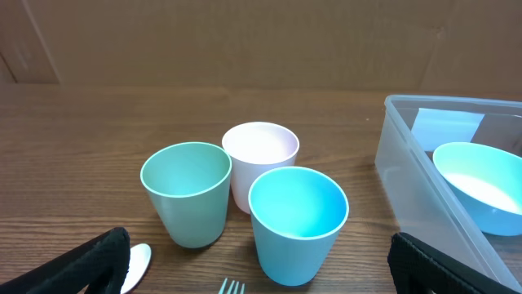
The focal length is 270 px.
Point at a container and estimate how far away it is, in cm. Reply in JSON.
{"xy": [428, 121], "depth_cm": 33.4}
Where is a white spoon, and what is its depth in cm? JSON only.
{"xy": [140, 251], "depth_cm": 24.9}
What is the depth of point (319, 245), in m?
0.185
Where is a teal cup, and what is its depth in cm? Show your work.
Position in the image: (185, 171)
Opposite edges: (173, 145), (220, 235)
Apparent span = √((220 − 173)² + (235 − 145)²) = 102 px
True span ≈ 9.9 cm
Distance from the camera = focal length × true span / apparent span = 270 × 9.9 / 102 = 26.2 cm
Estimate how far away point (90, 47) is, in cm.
53.2
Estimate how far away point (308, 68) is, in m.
0.566
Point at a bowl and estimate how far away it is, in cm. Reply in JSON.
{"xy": [479, 168], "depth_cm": 33.6}
